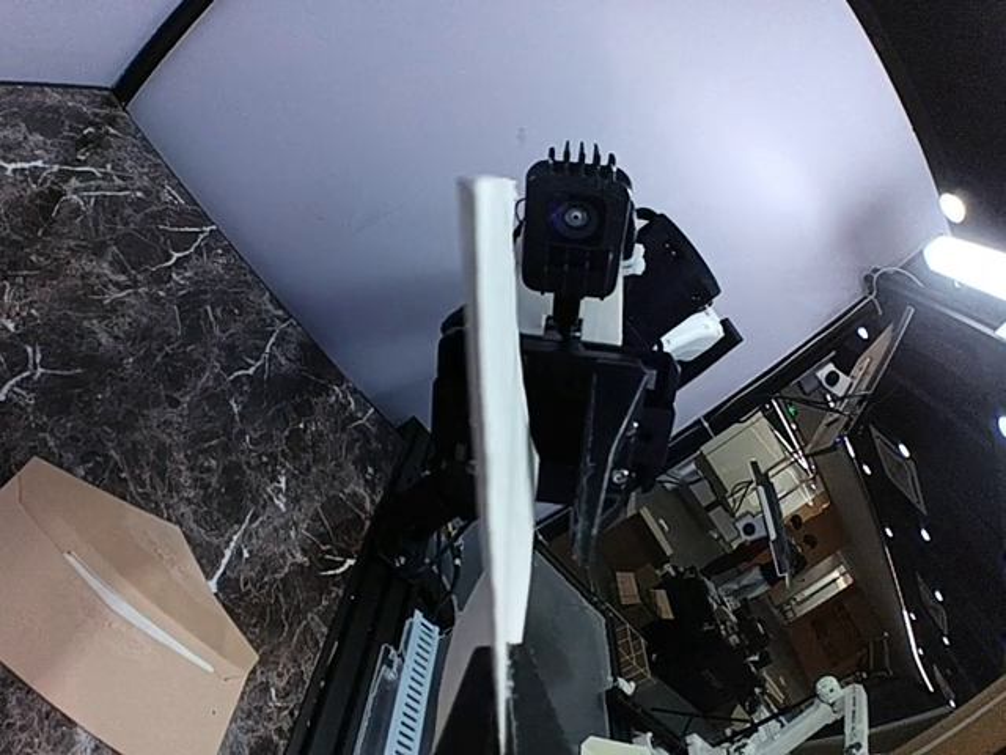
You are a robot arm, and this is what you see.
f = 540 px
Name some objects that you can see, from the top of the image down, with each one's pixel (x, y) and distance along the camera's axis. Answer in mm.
1. black computer monitor: [871, 365]; 635 mm
2. black computer monitor: [783, 556]; 647 mm
3. brown cardboard box: [627, 590]; 3391 mm
4. brown cardboard box: [659, 603]; 3333 mm
5. brown cardboard box: [107, 612]; 268 mm

